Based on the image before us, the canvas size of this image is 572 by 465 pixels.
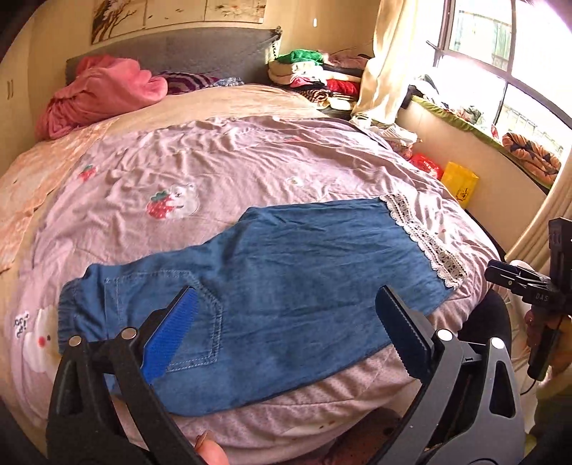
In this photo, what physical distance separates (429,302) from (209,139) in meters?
0.570

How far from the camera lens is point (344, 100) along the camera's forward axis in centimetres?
159.1

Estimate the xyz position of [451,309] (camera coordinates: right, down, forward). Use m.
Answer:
(0.239, 0.117, 0.234)

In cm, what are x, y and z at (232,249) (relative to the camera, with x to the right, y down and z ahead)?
(-5.8, 2.3, 23.8)

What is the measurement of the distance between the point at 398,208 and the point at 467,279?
0.179 metres

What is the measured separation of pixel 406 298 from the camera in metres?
0.230

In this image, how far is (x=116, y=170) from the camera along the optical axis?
1.205 ft

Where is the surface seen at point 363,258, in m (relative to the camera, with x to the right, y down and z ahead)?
(0.097, 0.037, 0.261)

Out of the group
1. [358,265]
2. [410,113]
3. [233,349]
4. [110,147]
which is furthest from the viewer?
[410,113]

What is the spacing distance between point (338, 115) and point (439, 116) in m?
0.884

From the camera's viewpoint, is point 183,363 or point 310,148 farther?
point 310,148

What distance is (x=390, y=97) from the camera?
1426 mm

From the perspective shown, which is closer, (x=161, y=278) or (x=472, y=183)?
(x=161, y=278)

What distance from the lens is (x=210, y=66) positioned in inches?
58.69

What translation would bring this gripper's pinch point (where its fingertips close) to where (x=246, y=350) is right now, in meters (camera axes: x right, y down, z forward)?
(-0.034, 0.074, 0.043)

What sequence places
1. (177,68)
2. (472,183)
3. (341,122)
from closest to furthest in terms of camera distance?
(341,122) < (472,183) < (177,68)

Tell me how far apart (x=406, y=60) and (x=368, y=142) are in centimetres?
138.7

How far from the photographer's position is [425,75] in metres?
1.448

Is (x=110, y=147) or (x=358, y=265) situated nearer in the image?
(x=358, y=265)

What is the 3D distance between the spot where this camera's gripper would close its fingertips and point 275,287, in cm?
9.5

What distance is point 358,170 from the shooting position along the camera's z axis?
0.481 m

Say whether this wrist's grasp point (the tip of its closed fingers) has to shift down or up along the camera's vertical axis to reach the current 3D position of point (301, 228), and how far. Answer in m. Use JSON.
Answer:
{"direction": "up", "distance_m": 0.035}

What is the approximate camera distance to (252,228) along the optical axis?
0.265m

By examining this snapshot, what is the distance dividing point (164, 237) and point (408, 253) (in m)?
0.334

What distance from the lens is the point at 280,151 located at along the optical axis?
497 millimetres

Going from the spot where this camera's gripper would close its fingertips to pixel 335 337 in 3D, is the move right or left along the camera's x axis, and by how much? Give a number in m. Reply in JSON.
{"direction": "right", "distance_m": 0.049}

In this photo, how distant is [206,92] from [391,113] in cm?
143.1
